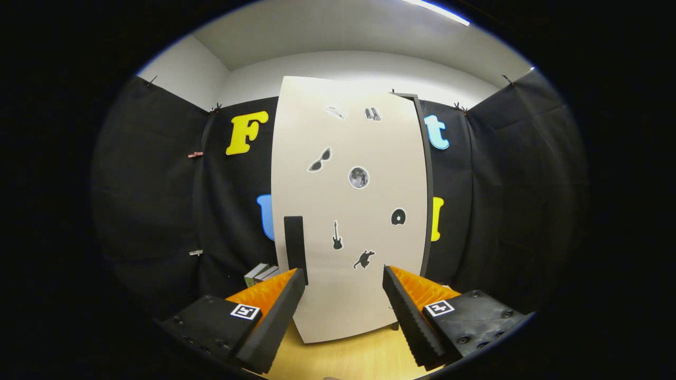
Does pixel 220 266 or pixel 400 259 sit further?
pixel 220 266

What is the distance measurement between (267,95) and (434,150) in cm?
131.2

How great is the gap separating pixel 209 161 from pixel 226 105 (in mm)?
647

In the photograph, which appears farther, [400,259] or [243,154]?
[243,154]

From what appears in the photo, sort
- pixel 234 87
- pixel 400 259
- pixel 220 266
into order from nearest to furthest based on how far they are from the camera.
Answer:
1. pixel 400 259
2. pixel 220 266
3. pixel 234 87

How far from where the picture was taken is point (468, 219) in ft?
3.34

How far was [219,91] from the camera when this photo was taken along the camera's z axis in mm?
1022

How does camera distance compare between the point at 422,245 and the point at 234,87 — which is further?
the point at 234,87

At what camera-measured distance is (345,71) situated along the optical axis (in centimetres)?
101.9

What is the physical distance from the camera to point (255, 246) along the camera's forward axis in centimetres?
88.3

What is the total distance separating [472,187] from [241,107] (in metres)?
1.84

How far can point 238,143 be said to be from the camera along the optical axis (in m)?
0.93

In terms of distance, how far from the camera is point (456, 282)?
39.79 inches

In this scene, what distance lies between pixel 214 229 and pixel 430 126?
1627 mm

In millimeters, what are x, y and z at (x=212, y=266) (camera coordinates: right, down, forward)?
(-844, 520, 804)

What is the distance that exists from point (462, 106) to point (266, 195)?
5.511 ft

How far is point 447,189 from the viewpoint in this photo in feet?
3.34

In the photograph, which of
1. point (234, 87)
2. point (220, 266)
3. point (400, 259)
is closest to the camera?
point (400, 259)

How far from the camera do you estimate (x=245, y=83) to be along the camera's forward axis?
1.03 m

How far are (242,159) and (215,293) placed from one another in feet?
3.52

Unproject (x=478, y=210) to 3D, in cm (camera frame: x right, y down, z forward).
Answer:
(99.5, 11.6, 96.0)

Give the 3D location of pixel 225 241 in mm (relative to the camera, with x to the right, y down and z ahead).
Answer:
(-716, 315, 862)

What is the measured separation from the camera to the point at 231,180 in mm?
911
